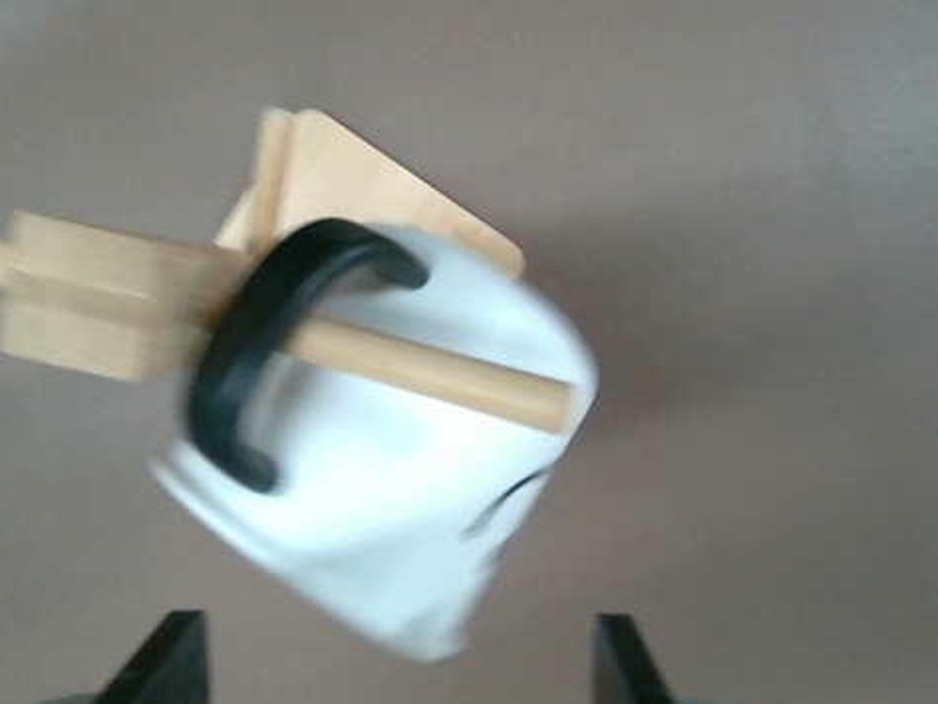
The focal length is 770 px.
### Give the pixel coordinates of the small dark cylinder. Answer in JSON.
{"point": null}

### Does this frame include the cup? Answer in JSON.
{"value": true}

### is there a peg here
Answer in JSON.
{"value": true}

